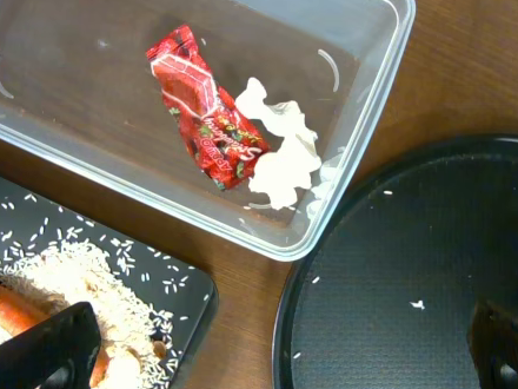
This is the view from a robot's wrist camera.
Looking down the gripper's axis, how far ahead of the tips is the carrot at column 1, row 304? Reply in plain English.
Still 15.0 cm.
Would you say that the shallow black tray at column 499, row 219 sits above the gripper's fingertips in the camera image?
Yes.
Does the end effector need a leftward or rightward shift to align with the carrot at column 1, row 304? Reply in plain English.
From what I can see, left.
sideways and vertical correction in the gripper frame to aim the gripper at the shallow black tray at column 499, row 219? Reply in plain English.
Move 18.2 cm to the right and 9.7 cm down.
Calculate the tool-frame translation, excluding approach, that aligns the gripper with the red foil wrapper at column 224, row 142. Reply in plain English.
The alignment correction needed for the red foil wrapper at column 224, row 142 in the tool frame is 5.1 cm to the left and 3.3 cm down.
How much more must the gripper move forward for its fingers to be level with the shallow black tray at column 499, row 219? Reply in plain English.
21.0 cm in the pointing direction.
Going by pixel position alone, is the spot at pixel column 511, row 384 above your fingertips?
No.
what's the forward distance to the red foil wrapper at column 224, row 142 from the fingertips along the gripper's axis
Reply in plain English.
Roughly 22.5 cm ahead of the tips.
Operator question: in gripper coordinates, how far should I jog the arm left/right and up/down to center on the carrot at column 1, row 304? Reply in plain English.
In gripper coordinates, pointing the fingers straight at the carrot at column 1, row 304 calls for a shift of 21.9 cm to the left and 13.8 cm down.
